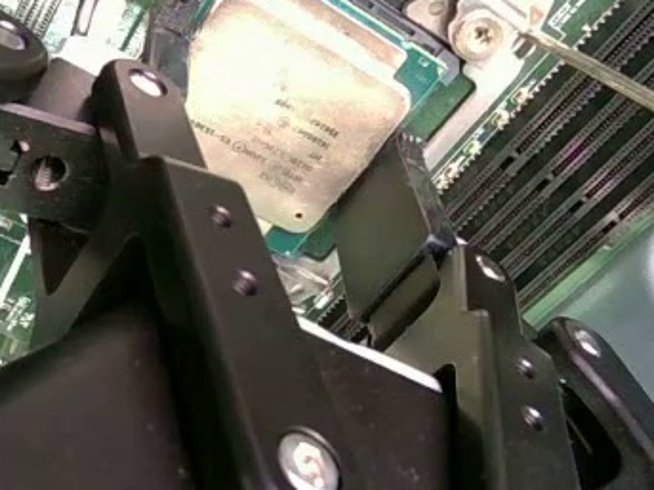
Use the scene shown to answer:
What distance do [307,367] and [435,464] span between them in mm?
22

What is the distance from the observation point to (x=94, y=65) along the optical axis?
5.50 inches

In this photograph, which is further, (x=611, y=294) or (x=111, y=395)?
(x=611, y=294)

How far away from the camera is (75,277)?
10.4 cm

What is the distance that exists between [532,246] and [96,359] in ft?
0.421

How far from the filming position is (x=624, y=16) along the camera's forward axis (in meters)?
0.150

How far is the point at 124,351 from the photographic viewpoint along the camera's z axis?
2.96 inches

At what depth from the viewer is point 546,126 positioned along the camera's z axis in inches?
6.34

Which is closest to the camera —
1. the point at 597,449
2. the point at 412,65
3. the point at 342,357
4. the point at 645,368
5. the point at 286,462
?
the point at 286,462

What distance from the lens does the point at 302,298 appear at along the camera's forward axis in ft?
0.596

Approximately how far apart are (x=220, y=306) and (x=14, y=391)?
0.022 m

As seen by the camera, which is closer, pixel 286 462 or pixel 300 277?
pixel 286 462

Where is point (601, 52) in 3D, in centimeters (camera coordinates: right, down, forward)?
(5.2, -3.7, 15.2)

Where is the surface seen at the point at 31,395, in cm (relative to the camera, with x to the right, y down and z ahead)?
(-2.6, 1.3, 6.5)

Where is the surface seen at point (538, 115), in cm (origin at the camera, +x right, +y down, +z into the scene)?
(4.2, -2.6, 16.0)

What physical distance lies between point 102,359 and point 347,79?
8.4 centimetres

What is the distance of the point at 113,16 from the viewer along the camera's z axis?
136 millimetres

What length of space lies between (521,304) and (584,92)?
2.20 inches

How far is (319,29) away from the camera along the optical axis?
0.450 feet

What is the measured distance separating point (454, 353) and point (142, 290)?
0.045 meters

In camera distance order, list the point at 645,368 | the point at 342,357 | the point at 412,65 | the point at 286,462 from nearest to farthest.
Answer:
the point at 286,462
the point at 342,357
the point at 412,65
the point at 645,368

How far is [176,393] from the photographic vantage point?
75 mm

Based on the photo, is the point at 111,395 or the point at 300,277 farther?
the point at 300,277
